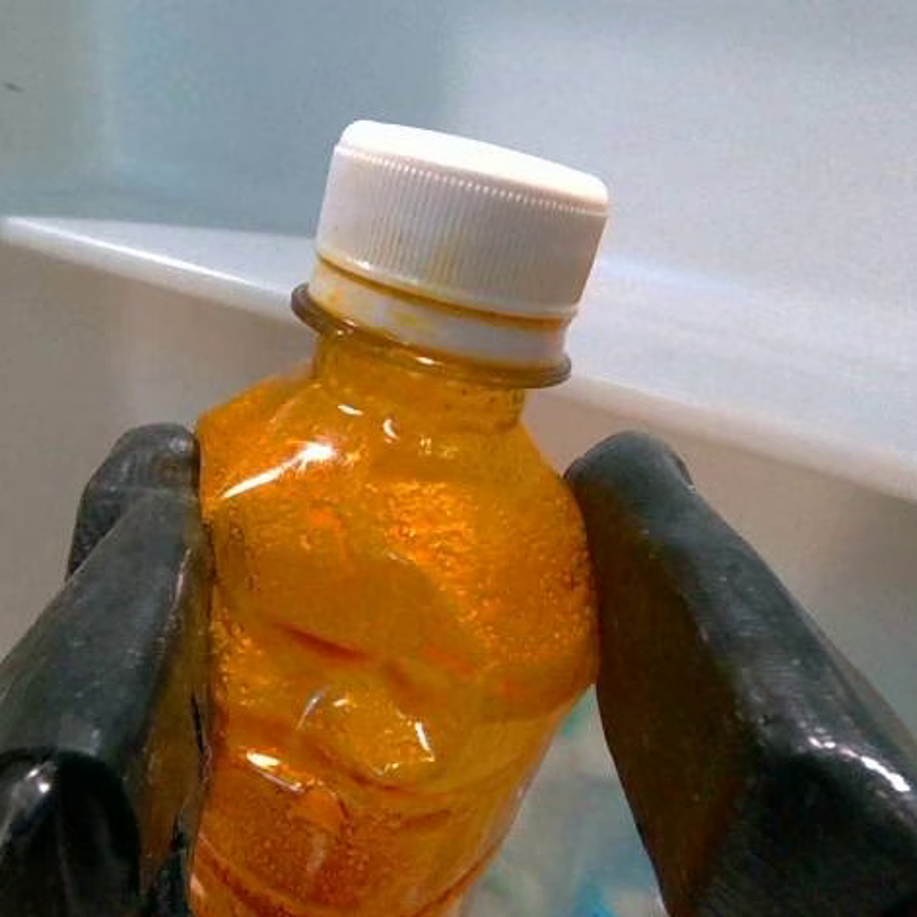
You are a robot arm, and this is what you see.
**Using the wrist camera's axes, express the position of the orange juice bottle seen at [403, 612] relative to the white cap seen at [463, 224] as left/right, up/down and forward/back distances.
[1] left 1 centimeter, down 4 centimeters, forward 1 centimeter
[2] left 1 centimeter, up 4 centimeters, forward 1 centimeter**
1

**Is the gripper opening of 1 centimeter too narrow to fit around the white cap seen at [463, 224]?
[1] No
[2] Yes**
2

